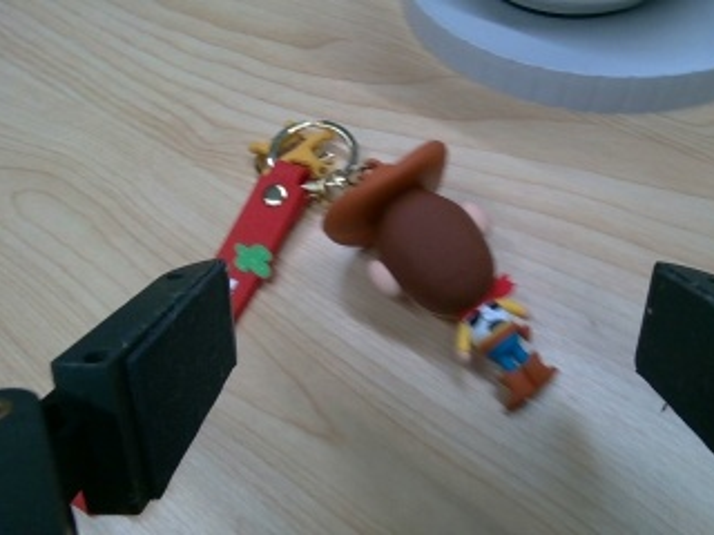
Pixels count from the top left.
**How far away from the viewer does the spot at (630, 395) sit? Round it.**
The distance between the lens and the spot at (630, 395) is 5 in.

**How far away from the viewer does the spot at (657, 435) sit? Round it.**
The distance between the lens and the spot at (657, 435) is 4 in.

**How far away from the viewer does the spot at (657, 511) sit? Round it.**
The distance between the lens and the spot at (657, 511) is 4 in.

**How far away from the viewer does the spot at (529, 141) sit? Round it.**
The distance between the lens and the spot at (529, 141) is 6 in.

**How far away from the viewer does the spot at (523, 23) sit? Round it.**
The distance between the lens and the spot at (523, 23) is 7 in.

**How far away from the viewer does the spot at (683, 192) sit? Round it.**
The distance between the lens and the spot at (683, 192) is 6 in.

